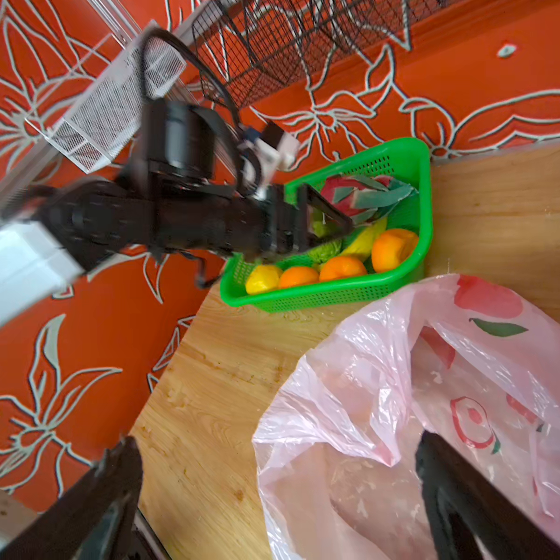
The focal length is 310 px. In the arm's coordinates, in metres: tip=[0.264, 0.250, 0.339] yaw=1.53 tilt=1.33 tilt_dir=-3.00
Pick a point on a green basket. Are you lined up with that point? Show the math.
Green basket: pixel (327, 293)
Going straight down, the gripper lands at: (490, 559)
Error right in the picture: about -0.082 m
Error up in the picture: about 0.282 m
Picture right, in the arm's axes = (cos(yaw), sin(yaw)) = (cos(1.53), sin(1.53)) = (0.041, 0.999)
Picture up, in the arm's axes = (-sin(yaw), cos(yaw)) = (-0.999, 0.041)
Move = error right * picture right + error up * picture up = -0.082 * (0.041, 0.999) + 0.282 * (-0.999, 0.041) = (-0.285, -0.070) m
Target = tip + move = (0.264, 0.250) + (-0.285, -0.070) = (-0.021, 0.180) m
Distance to move = sqrt((-0.285)^2 + (-0.070)^2) = 0.293 m
Lined up (within 0.02 m)? 0.293 >= 0.02, so no
